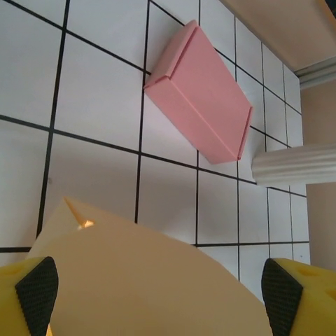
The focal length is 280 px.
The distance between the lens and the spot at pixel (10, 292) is 6.6 cm.
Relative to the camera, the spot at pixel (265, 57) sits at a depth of 57.6 cm.
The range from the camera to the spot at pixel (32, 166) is 22.1 cm.
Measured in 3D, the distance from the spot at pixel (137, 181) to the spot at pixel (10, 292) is 23.2 cm.
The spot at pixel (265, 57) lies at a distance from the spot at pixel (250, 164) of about 25.2 cm.
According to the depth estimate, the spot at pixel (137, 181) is 29.7 cm from the camera.
